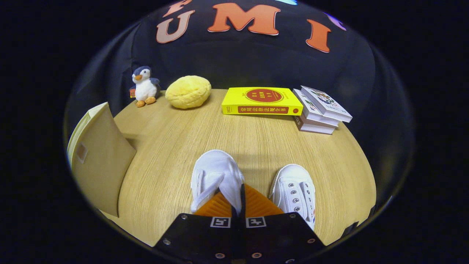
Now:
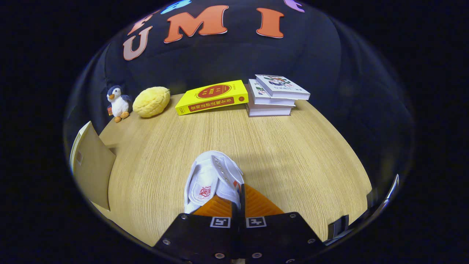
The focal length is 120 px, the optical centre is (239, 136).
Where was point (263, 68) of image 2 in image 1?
[305, 79]
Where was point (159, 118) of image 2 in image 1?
[197, 112]
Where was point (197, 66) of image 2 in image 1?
[241, 63]
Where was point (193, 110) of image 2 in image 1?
[242, 112]
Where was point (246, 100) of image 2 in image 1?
[299, 113]
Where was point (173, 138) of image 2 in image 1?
[221, 141]
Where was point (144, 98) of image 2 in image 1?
[183, 86]
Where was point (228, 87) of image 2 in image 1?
[280, 94]
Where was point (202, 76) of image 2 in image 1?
[244, 75]
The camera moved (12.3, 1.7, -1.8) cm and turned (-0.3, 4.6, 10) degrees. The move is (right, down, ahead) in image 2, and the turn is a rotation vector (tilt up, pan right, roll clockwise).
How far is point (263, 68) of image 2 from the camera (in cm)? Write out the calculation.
Same point in image 1: (305, 79)
Lens distortion: too large to triangulate
Estimated depth ≈ 54.0 cm
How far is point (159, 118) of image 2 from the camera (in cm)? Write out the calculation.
Same point in image 1: (197, 112)
Lens distortion: too large to triangulate
Estimated depth ≈ 37.9 cm
